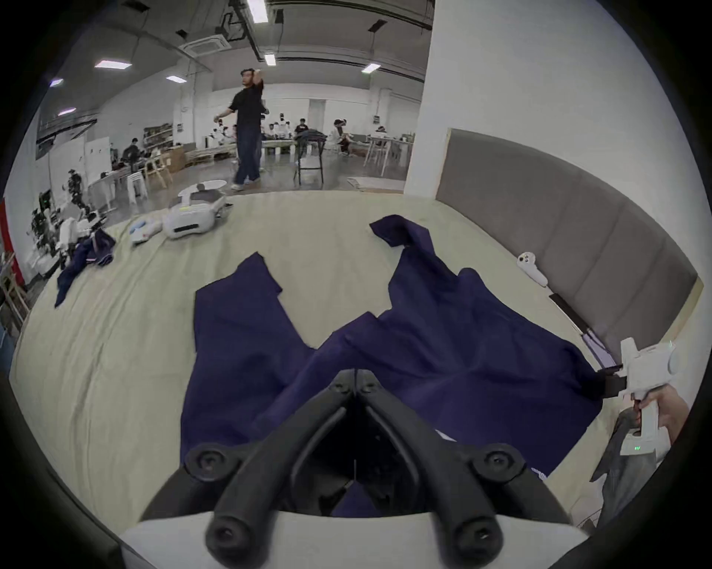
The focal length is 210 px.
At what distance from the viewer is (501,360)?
27.0 centimetres

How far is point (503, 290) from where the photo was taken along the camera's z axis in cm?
43.3

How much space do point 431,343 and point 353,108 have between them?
734.6cm

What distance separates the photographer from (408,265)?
0.43 metres

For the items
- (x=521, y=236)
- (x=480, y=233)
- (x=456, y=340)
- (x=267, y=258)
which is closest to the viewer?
(x=456, y=340)

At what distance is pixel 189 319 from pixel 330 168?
4515mm

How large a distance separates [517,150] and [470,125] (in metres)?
0.36

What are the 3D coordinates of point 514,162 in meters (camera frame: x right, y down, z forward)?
(0.545, -0.425, 0.508)

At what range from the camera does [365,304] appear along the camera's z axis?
13.71 inches

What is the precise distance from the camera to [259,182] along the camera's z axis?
2871mm

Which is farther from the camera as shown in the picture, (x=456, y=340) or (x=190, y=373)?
(x=456, y=340)

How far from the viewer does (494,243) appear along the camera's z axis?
26.06 inches

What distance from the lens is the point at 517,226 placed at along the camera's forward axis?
566 millimetres

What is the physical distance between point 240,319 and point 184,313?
0.12 m

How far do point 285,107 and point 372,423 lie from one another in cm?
766.7

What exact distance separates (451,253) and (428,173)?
2.681 ft

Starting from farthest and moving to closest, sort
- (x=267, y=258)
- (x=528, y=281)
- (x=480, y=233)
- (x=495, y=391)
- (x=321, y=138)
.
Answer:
(x=321, y=138), (x=480, y=233), (x=528, y=281), (x=267, y=258), (x=495, y=391)

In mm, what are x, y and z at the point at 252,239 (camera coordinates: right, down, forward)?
(-251, -110, 465)

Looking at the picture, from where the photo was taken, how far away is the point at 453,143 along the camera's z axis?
0.77m

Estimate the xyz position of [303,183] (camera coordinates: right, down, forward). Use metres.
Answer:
(-0.752, -1.433, 2.704)

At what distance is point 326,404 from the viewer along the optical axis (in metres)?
0.08

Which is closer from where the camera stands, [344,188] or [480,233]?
[480,233]

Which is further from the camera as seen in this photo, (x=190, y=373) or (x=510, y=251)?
(x=510, y=251)
